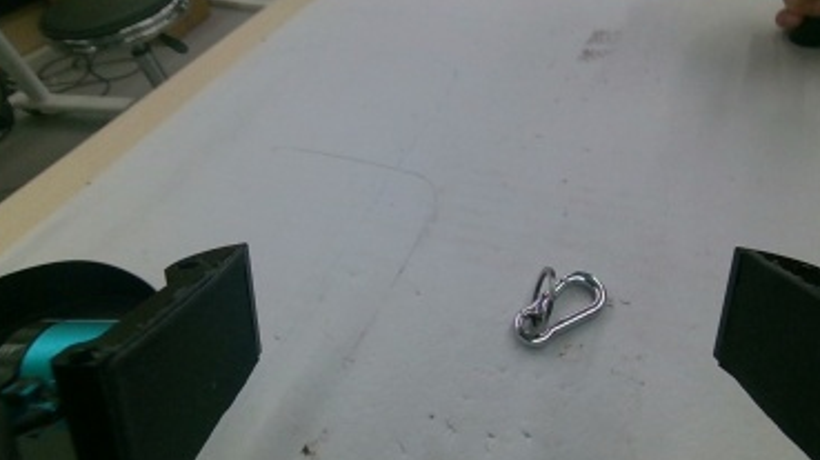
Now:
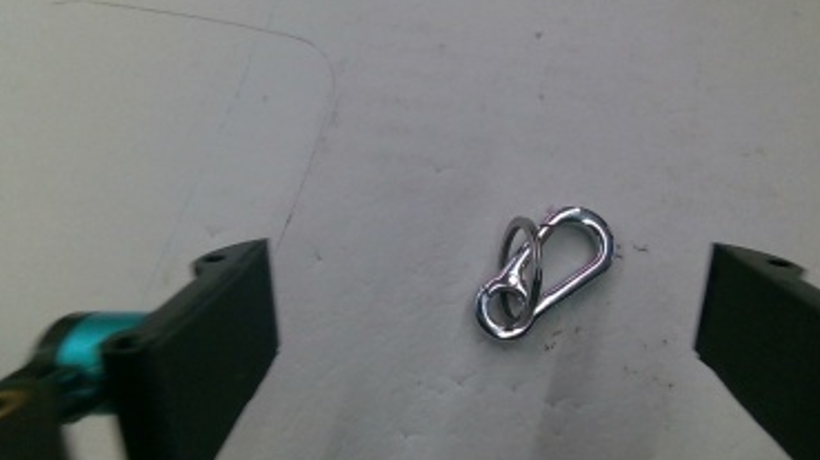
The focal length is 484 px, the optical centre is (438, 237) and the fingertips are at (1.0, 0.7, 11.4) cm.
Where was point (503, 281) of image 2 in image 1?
[534, 309]
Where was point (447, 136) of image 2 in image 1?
[504, 232]
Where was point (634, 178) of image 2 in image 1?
[622, 262]
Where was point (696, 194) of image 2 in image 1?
[663, 274]
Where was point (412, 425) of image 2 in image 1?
[469, 393]
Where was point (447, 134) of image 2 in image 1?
[504, 231]
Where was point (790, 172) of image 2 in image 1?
[726, 266]
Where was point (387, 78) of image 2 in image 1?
[469, 199]
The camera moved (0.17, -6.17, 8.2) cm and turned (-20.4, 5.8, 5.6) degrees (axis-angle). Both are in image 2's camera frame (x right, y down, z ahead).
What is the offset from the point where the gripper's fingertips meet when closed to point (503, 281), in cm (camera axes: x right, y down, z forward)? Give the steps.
In image 1: (534, 309)
Lens distortion: small
With the camera's turn undone = (534, 309) rotated by (20.4, -5.8, -5.6) degrees = (482, 128)
Shift in y = 128 - 281 = -153 px
Pixels from centre = 128 - 237 = -109 px
Depth = (focal length * move down - pixels from centre * move ahead) / shift = (484 * (-6.17) - (-109) * 8.2) / (-153) = (-2986.28 - (-893.8)) / (-153) = -2092.48 / (-153) = 13.7 cm
Right of the camera = (x - centre x) * depth / focal length = (503 - 438) * 13.7 / 484 = 1.8 cm
Down from the camera = (y - centre y) * depth / focal length = (281 - 237) * 13.7 / 484 = 1.2 cm
Offset = (right, down, depth) - fingertips = (1.8, 1.2, 13.7) - (1.0, 0.7, 11.4) = (0.8, 0.5, 2.3) cm
Is that point where the fingertips would close? no
